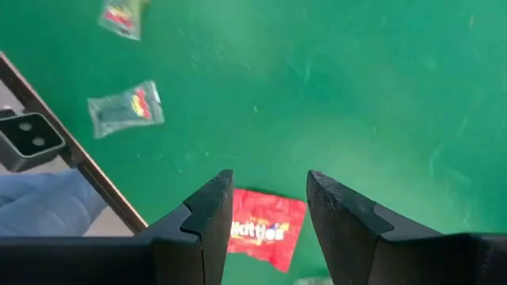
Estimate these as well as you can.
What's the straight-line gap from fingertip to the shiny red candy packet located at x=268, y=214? 14.5 cm
